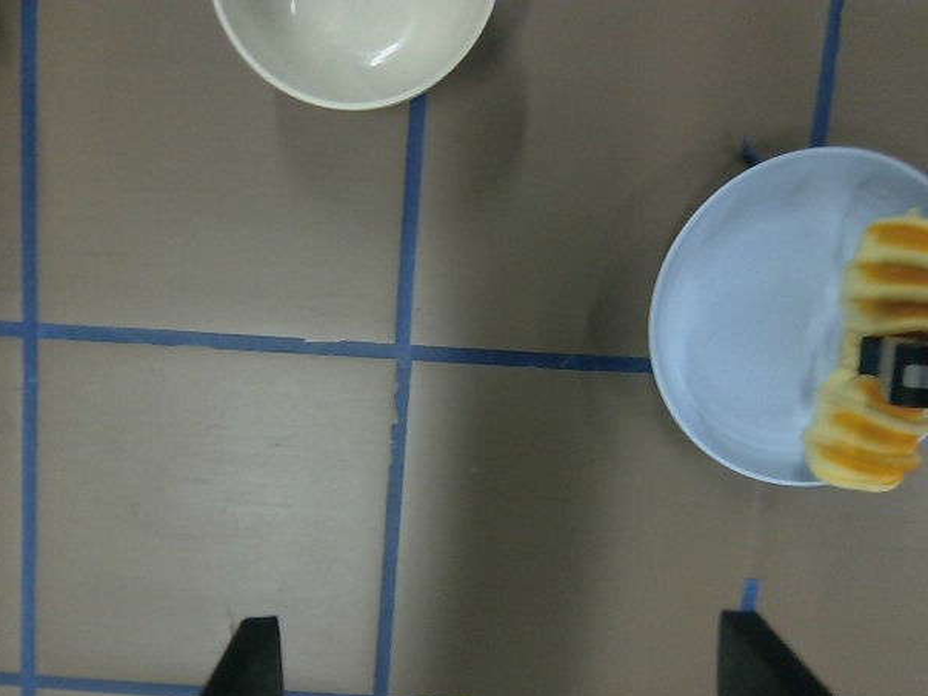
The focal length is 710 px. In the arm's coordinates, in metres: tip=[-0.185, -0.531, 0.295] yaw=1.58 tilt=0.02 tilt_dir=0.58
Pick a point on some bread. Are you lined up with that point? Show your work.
Bread: at (871, 385)
Spot straight below the gripper: (454, 404)
Gap right in the image ≈ 0.234 m
Gap up in the image ≈ 0.019 m
Image right, in the arm's axes = (cos(yaw), sin(yaw)) = (cos(1.58), sin(1.58)) = (-0.009, 1.000)
Image up, in the arm's axes = (-sin(yaw), cos(yaw)) = (-1.000, -0.009)
Move = gap right × image right + gap up × image up = 0.234 × (-0.009, 1.000) + 0.019 × (-1.000, -0.009) = (-0.021, 0.234) m
Target = tip + move = (-0.185, -0.531) + (-0.021, 0.234) = (-0.206, -0.297) m
Distance to move = √((-0.021)² + 0.234²) = 0.235 m
Lined up (within 0.02 m)? 0.235 ≥ 0.02, so no
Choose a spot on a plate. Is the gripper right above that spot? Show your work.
Plate: at (751, 324)
Spot straight below the gripper: (454, 404)
Gap right in the image ≈ 0.188 m
Gap up in the image ≈ 0.051 m
Image right, in the arm's axes = (cos(yaw), sin(yaw)) = (cos(1.58), sin(1.58)) = (-0.009, 1.000)
Image up, in the arm's axes = (-sin(yaw), cos(yaw)) = (-1.000, -0.009)
Move = gap right × image right + gap up × image up = 0.188 × (-0.009, 1.000) + 0.051 × (-1.000, -0.009) = (-0.053, 0.188) m
Target = tip + move = (-0.185, -0.531) + (-0.053, 0.188) = (-0.238, -0.343) m
Distance to move = √((-0.053)² + 0.188²) = 0.195 m
Lined up (within 0.02 m)? 0.195 ≥ 0.02, so no
